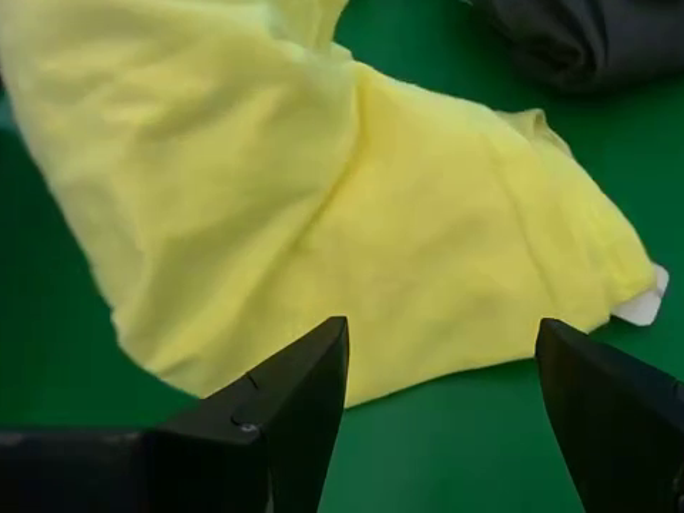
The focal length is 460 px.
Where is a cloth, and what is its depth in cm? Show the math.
Location: (289, 191)
Edge pixels: (59, 202), (612, 202)
Size in pixels = 612 - 59 = 553 px
Physical size ≈ 20.0 cm
Distance = focal length · physical size / size in pixels = 460 · 20.0 / 553 = 16.6 cm
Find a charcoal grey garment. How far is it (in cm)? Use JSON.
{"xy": [593, 44], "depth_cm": 21.5}
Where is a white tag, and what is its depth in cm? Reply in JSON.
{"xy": [637, 311], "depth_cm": 18.9}
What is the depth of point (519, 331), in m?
0.18
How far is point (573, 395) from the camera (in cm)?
8.6
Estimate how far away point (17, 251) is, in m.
0.29
